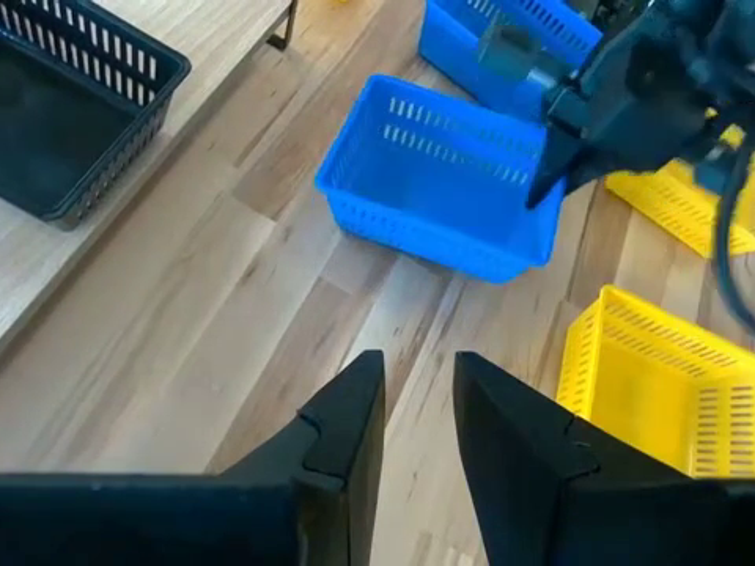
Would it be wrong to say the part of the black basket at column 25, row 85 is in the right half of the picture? yes
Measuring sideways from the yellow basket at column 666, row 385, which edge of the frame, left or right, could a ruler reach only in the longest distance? left
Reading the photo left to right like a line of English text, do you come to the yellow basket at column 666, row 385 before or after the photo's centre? after
